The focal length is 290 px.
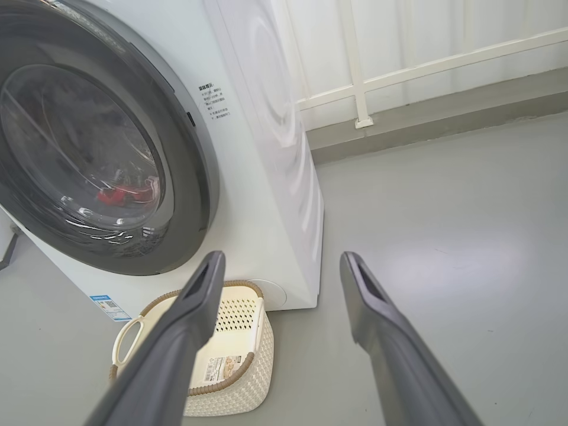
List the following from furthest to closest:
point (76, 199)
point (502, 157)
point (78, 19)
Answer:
point (502, 157), point (76, 199), point (78, 19)

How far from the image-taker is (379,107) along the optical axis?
1457 millimetres

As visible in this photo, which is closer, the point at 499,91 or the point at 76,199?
the point at 76,199

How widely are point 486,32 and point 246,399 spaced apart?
4.912 ft

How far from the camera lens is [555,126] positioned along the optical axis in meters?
1.021

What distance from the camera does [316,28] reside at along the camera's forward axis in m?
1.278

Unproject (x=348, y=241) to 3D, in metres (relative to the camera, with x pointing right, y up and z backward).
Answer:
(0.186, -0.084, -0.859)

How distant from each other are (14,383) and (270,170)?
1.017 meters

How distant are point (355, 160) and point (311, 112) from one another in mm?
385

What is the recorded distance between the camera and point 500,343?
506 millimetres

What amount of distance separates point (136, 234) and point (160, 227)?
0.247ft

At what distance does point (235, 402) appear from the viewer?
47.5 cm

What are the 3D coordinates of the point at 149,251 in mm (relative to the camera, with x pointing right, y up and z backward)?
(-267, -76, -558)

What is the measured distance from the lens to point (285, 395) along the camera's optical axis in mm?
535

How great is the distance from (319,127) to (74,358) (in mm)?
1387

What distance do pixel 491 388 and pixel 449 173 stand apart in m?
0.704

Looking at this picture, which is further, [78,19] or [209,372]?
[209,372]

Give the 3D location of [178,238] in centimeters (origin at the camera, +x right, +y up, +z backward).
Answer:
(-19.1, -4.6, -51.6)

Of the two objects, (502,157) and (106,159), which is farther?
(502,157)

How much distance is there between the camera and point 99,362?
74.1 cm

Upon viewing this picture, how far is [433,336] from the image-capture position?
21.73 inches

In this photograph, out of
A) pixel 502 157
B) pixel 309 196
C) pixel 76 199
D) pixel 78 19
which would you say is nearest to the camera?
pixel 78 19

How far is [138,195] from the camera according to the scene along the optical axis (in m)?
0.643
